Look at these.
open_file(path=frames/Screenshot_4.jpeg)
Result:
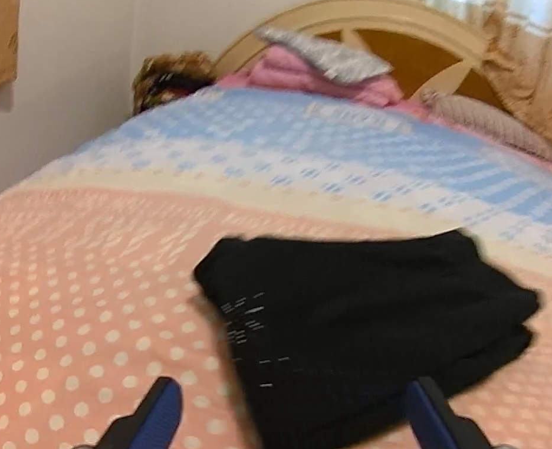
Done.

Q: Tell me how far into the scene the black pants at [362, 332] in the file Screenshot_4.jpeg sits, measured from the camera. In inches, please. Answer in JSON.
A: {"value_in": 9.2}
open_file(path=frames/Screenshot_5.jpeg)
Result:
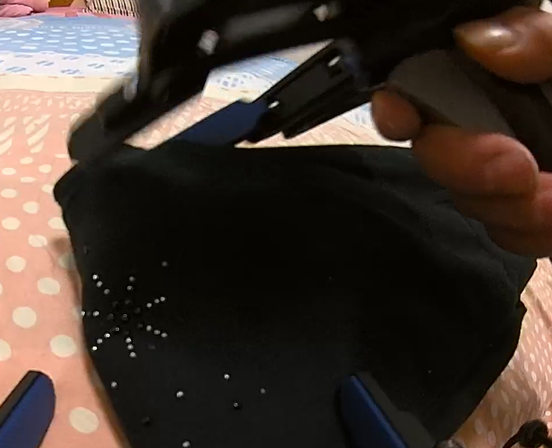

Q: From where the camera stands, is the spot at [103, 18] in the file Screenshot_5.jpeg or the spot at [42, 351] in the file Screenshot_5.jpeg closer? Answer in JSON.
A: {"value": "spot at [42, 351] in the file Screenshot_5.jpeg"}
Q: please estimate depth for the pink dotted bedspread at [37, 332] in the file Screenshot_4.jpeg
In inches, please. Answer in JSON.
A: {"value_in": 8.8}
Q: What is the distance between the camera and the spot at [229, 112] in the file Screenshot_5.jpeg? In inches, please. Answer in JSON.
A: {"value_in": 6.8}
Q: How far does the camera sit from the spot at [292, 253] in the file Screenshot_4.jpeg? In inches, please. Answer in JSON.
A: {"value_in": 10.8}
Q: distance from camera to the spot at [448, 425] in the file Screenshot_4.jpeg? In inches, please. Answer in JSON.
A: {"value_in": 2.9}
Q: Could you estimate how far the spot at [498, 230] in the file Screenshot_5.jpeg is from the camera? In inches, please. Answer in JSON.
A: {"value_in": 4.7}
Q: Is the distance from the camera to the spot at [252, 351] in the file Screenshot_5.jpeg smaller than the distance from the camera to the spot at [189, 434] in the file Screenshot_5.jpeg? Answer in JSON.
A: {"value": false}
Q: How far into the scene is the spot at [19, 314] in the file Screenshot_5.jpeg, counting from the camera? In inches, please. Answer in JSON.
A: {"value_in": 4.4}
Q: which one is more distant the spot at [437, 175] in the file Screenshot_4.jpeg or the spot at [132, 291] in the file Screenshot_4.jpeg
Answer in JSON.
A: {"value": "spot at [437, 175] in the file Screenshot_4.jpeg"}
